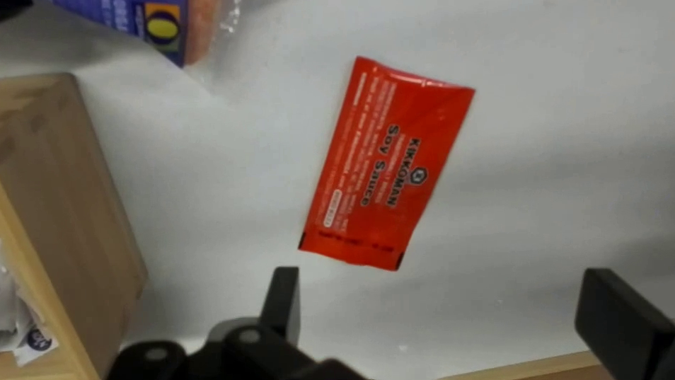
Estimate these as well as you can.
(1) how wide the orange-red soy sauce sachet at pixel (386, 167) is? Round it.
Solution: 5 cm
(2) Give the depth of the orange-red soy sauce sachet at pixel (386, 167) relative to the camera. Round it.
Solution: 20 cm
